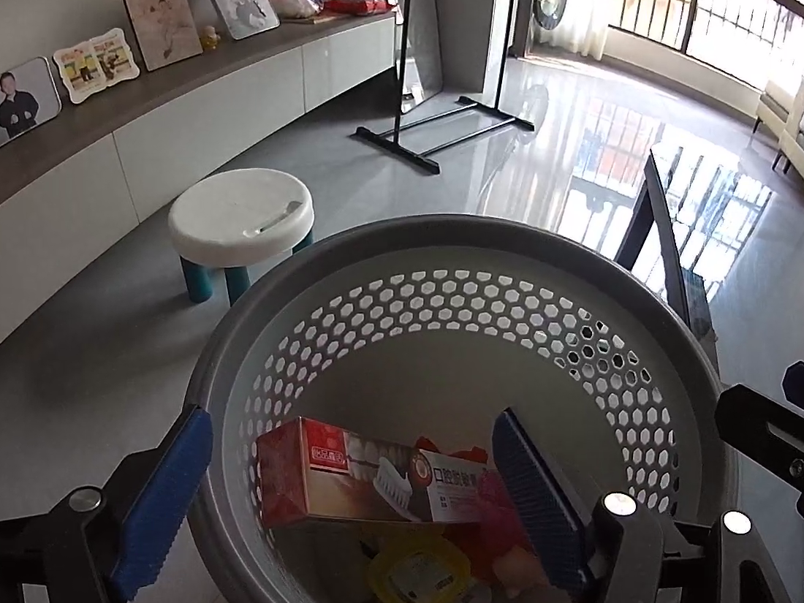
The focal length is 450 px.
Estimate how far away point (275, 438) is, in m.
0.22
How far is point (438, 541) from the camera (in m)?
0.31
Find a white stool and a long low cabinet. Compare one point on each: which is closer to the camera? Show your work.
White stool: at (244, 220), depth ≈ 71.1 cm
Long low cabinet: at (61, 148), depth ≈ 55.0 cm
Comparison: 55.0 < 71.1
Answer: long low cabinet
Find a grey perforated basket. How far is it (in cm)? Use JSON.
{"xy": [425, 243], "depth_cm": 27.5}
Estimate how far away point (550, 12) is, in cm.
228.5
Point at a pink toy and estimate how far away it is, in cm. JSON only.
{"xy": [514, 567], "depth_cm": 28.1}
